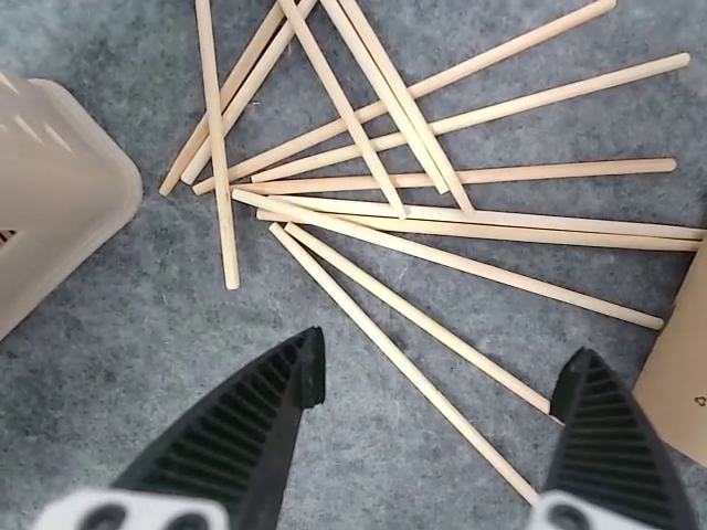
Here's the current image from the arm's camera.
Depth-wise, the point at <194, 181> or the point at <588, 423>: which comes first?
point at <588, 423>
What's the camera depth reading for the point at <451, 328>? Use meters. Digits only.
0.217
Find the real distance, not the image one, between the point at <451, 328> and the point at <129, 454>. Use meters. Digits only.
0.152
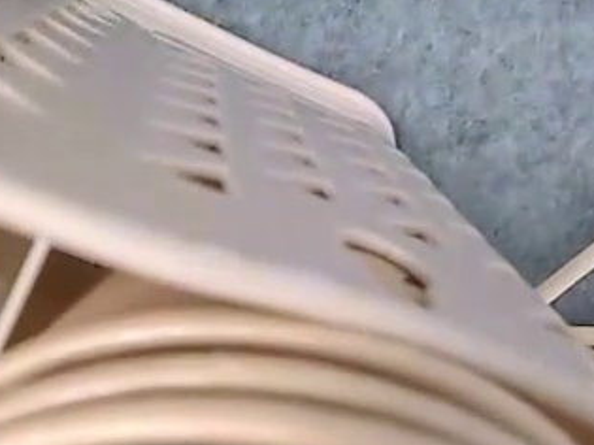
What's the camera depth reading for the point at <457, 78>? Use meters. Digits only.
0.213
Find the real distance, not the image one, between the point at <387, 106> and the point at <404, 97>. Use meters. Digits only.
0.005
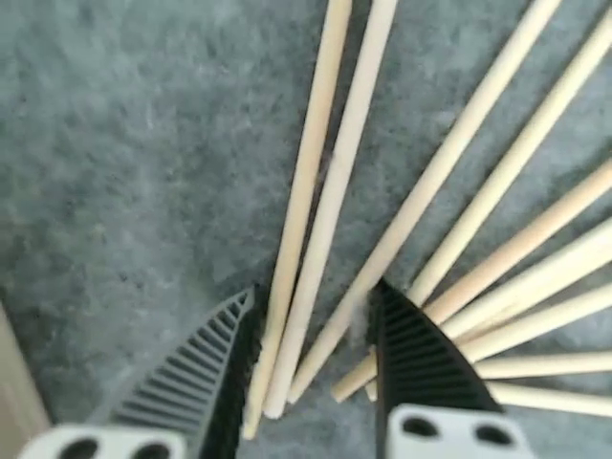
What's the camera depth reading for the point at <487, 413>? Use meters. Digits only.
0.073
Find the real distance, not the image one, between the point at <341, 272> and the point at <610, 207>. Use meters. Digits only.
0.068
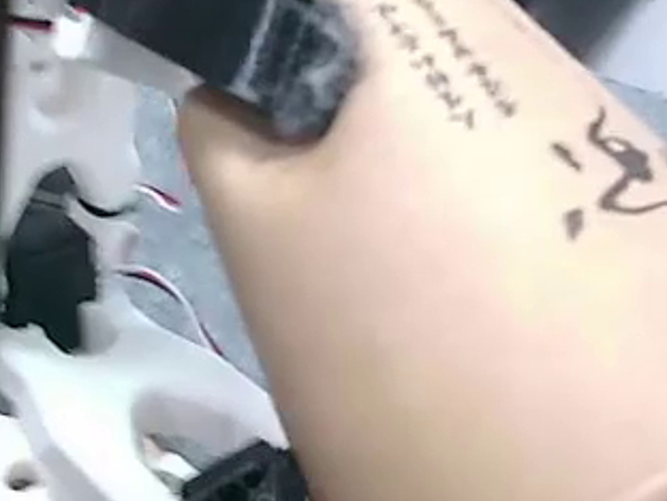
What's the camera depth reading for the point at <588, 467>? Use meters. Digits only.
0.095
Find the real distance, not the image one, between the point at <561, 469> and the point at <576, 452>. Use meters. Digits only.
0.002
